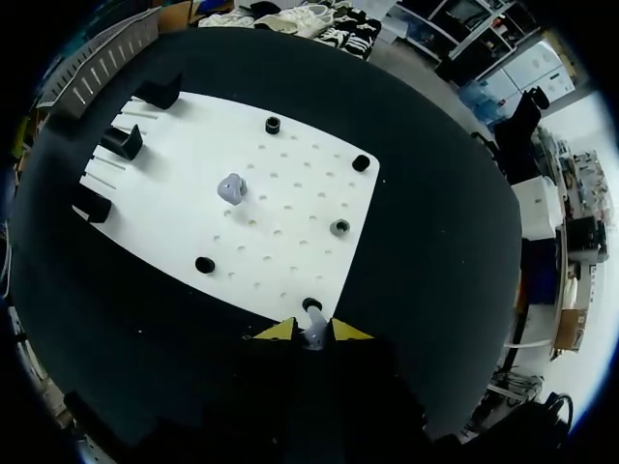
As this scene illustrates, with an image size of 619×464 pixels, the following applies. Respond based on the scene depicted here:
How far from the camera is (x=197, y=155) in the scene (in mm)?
136

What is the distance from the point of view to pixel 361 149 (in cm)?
17.8

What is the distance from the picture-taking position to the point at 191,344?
12.8 centimetres

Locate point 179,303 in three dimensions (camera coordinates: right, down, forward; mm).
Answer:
(-105, 47, 129)

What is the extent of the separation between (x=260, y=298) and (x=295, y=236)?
2.02 inches

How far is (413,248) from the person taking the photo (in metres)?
0.180

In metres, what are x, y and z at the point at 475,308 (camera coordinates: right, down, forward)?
(0.216, 0.089, 0.200)

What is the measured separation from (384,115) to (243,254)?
21.1cm

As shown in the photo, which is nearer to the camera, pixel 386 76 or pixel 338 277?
pixel 338 277

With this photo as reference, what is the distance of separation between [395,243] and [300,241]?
0.088 meters

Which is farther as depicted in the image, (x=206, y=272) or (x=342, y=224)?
(x=342, y=224)

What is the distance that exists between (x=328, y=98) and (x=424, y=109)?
15.2cm

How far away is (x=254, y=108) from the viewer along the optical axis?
0.150 metres

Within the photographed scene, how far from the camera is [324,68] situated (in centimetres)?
18.5

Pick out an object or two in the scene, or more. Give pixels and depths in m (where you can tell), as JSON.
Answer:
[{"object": "black stands", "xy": [121, 144]}, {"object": "black peg", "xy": [311, 303], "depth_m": 0.137}, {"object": "loose earbud", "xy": [230, 188], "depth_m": 0.107}]

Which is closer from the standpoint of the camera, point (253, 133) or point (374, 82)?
point (253, 133)

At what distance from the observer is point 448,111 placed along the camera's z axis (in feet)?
4.609

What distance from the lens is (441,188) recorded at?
0.200 meters
